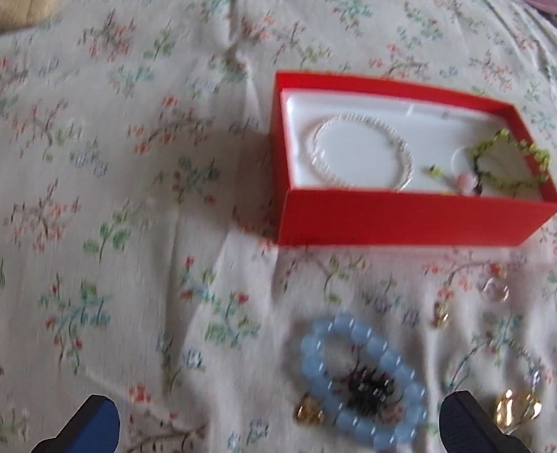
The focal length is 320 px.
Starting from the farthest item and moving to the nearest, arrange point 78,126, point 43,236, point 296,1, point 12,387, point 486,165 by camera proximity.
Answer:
point 296,1, point 78,126, point 486,165, point 43,236, point 12,387

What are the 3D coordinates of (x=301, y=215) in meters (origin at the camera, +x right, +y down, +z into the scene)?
(0.012, -0.006, 0.197)

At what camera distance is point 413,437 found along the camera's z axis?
16.9cm

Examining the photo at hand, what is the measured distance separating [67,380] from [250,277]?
4.54 inches

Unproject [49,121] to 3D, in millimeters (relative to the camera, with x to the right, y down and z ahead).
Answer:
(-179, -89, 256)

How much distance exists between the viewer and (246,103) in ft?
0.91

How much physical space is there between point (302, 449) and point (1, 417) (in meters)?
0.17

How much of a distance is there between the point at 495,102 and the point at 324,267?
179mm

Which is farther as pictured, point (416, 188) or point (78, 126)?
point (78, 126)

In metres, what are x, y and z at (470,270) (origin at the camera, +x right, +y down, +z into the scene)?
(0.125, 0.025, 0.226)

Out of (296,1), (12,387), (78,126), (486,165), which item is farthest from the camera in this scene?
(296,1)

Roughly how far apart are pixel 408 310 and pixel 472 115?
15.3 cm

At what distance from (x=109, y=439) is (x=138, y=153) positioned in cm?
19.6

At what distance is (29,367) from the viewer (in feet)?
0.54

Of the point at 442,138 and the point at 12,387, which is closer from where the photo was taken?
the point at 12,387

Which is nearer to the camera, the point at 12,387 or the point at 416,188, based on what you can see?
the point at 12,387

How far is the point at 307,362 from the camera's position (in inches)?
7.36

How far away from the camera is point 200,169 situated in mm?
242

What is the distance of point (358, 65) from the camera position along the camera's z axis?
0.32 m

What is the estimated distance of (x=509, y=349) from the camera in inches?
7.72

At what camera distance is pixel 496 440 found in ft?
0.23

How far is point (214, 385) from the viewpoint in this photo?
174 millimetres

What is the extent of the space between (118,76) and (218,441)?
285mm
